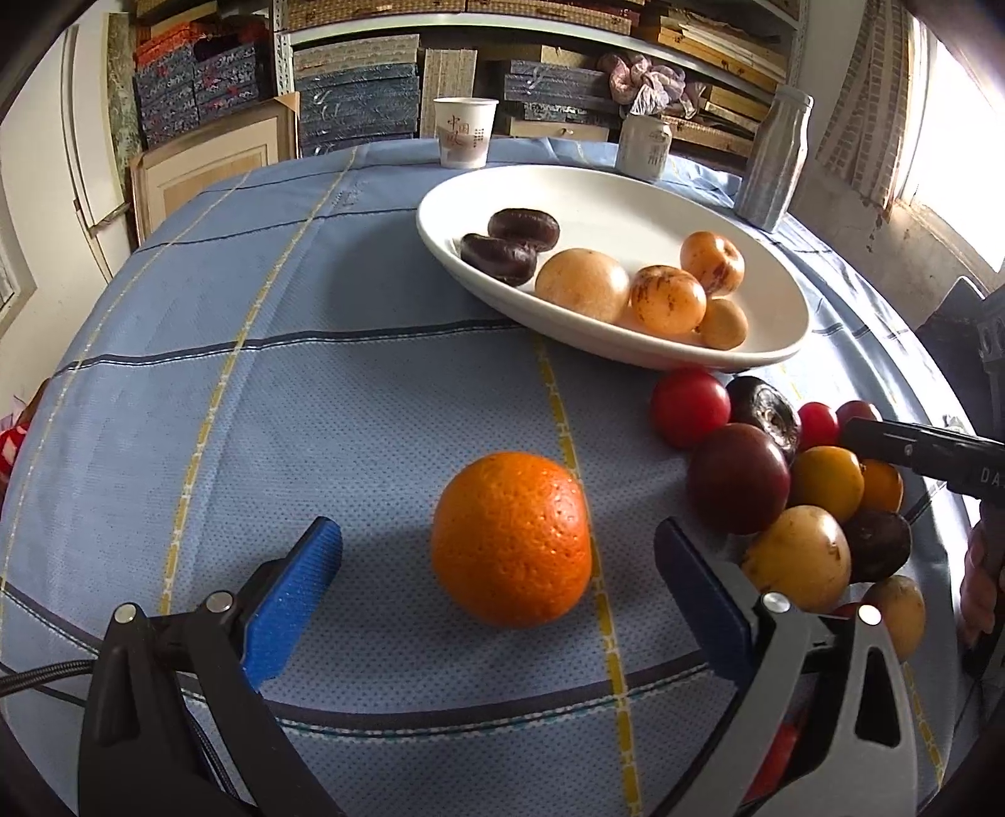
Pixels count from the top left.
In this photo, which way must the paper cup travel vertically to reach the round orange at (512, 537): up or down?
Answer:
down
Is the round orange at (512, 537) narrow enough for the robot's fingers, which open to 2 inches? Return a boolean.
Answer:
true
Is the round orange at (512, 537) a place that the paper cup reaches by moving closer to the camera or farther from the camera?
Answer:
closer
